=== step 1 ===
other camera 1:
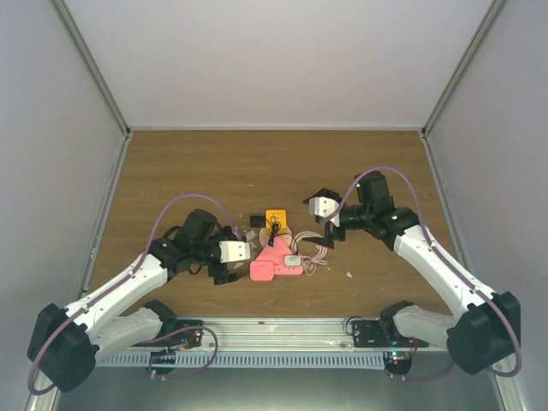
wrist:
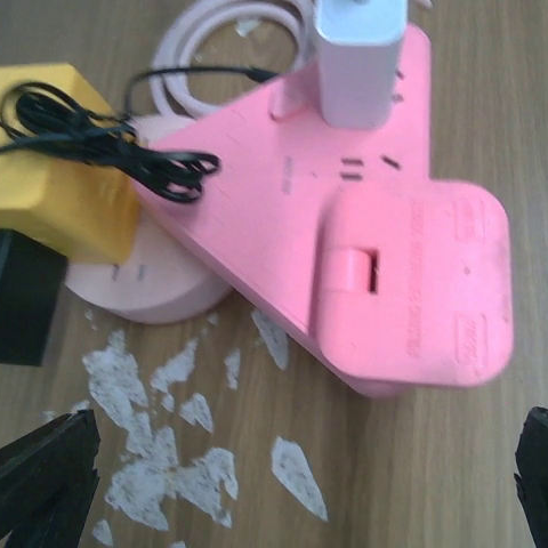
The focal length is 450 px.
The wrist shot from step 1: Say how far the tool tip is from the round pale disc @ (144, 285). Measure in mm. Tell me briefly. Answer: It measures 127 mm.
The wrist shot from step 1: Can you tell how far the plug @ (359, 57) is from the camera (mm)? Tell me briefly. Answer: It's roughly 139 mm from the lens.
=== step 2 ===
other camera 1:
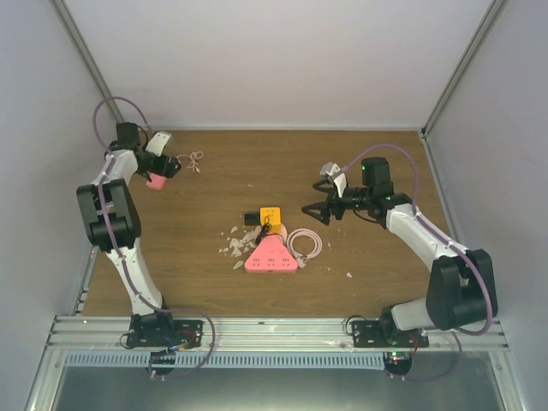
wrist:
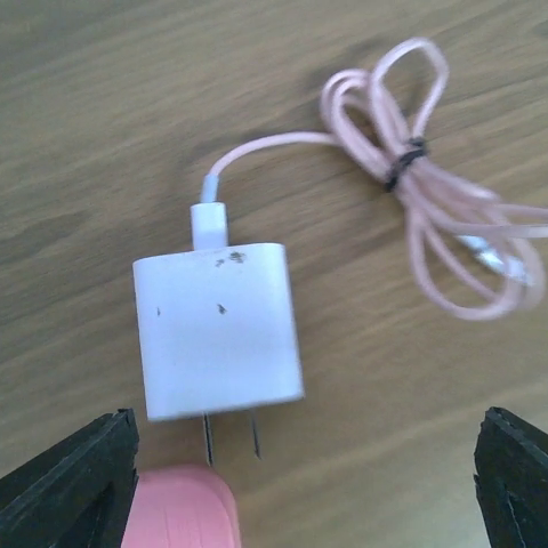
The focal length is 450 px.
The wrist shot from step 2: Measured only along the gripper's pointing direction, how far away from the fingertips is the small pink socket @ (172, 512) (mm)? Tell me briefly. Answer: Approx. 8 mm.
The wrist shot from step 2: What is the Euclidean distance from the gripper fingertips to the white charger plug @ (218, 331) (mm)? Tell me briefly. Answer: About 38 mm from the white charger plug @ (218, 331).
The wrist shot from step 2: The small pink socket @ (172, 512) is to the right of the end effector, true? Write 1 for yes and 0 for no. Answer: 0
